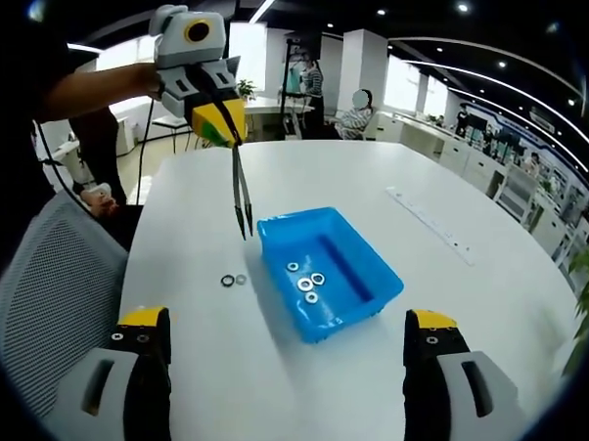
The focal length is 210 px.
the table at pixel (227, 281) distance from lens:
25.1cm
depth order the spot at (160, 215) vs the spot at (193, 319) - farther:
the spot at (160, 215)
sensor-to-spot at (320, 219) distance:
31.5cm
the spot at (229, 155) distance from viewpoint:
62.2cm
the spot at (304, 302) → the table at pixel (227, 281) length:
10.2cm
